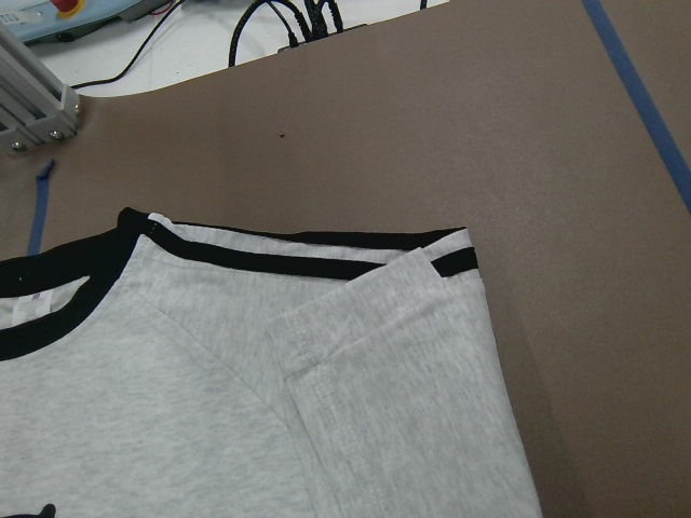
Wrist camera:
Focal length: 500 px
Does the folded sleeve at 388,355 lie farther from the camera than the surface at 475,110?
no
